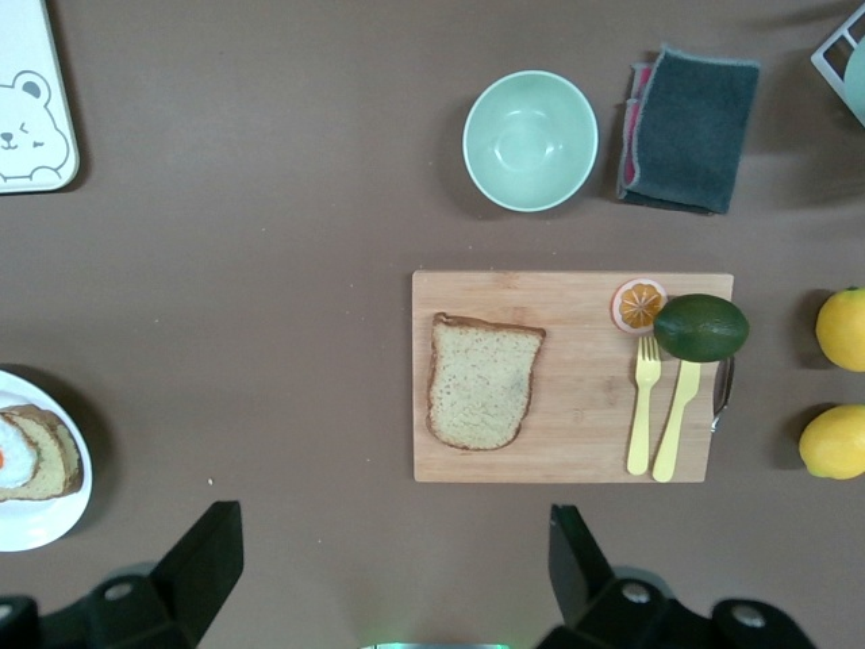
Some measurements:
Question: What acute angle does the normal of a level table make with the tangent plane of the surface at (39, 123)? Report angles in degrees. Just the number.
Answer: 89

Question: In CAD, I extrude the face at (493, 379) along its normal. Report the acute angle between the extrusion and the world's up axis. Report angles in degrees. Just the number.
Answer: 6

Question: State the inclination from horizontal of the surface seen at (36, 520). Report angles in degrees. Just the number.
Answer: 14

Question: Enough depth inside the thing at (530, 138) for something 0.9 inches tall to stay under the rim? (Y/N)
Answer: Y

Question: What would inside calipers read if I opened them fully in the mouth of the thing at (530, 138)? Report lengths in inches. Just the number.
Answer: 4.4

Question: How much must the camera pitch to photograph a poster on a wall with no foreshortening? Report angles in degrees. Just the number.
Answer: 77

